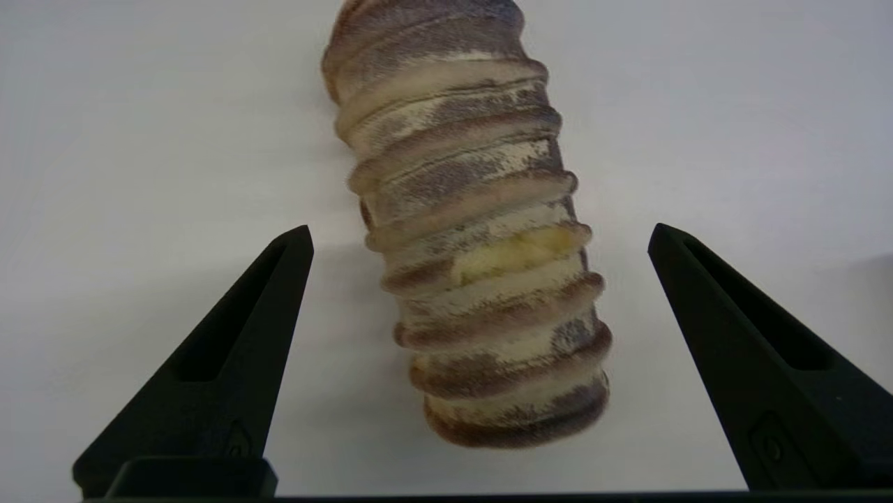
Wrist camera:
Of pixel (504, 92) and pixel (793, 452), pixel (504, 92) is lower.
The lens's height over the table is 16.5 cm.
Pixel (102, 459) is 10.0 cm above the table.
